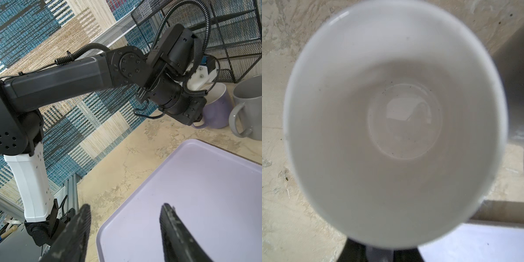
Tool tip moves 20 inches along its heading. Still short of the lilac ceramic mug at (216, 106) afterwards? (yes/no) no
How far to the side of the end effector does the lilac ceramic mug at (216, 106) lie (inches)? Should be 9.3 inches right.
